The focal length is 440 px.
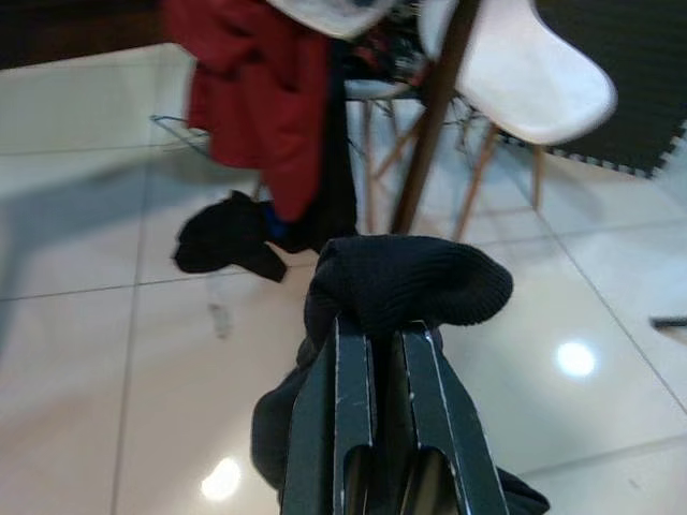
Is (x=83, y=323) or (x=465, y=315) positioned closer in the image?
(x=465, y=315)

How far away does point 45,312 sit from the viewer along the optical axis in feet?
3.06

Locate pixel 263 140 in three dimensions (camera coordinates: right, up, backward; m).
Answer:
(-0.106, 0.147, -0.550)

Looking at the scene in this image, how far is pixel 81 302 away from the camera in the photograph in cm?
95.9

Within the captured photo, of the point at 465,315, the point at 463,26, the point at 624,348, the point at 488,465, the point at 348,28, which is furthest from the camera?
the point at 624,348

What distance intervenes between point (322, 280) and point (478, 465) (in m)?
0.05

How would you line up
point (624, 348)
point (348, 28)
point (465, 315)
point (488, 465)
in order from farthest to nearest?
point (624, 348) → point (348, 28) → point (465, 315) → point (488, 465)

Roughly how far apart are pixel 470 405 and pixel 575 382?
1.00 metres

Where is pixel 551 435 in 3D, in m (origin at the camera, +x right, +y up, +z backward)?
(0.397, -0.348, -0.859)

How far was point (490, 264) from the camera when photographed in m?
0.10

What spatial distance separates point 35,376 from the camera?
85.2cm

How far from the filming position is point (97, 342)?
0.90 meters

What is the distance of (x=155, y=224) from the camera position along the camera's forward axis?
1126mm

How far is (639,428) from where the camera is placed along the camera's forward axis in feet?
2.90

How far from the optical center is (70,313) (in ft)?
3.08

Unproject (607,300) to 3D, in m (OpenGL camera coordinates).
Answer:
(0.642, -0.108, -1.089)

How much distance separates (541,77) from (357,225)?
552 mm

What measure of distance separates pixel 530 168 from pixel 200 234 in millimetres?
1039

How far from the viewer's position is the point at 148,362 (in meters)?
0.89

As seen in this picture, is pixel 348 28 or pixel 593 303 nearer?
pixel 348 28

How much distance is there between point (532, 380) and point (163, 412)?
0.75 m

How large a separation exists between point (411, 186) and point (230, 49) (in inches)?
22.82
